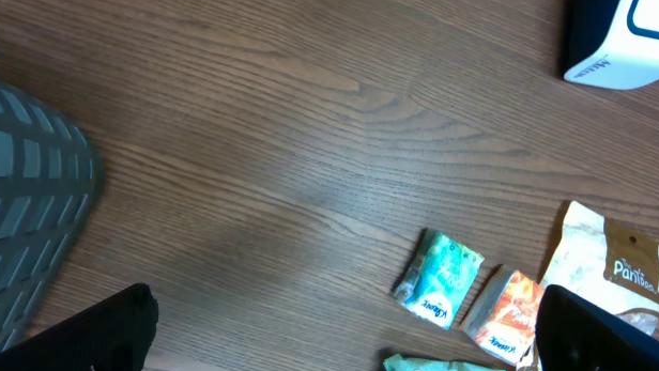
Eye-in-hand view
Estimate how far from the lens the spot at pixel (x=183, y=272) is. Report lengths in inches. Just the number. 11.9
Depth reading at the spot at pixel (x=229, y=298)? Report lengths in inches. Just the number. 12.1
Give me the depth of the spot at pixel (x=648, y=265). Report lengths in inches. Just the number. 13.3
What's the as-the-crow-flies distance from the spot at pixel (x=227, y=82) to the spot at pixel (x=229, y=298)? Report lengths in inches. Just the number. 7.6
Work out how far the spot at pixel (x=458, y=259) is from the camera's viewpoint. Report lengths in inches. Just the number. 11.8
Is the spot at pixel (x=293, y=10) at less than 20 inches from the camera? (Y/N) Y
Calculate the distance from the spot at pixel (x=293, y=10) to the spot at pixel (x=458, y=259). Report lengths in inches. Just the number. 10.6
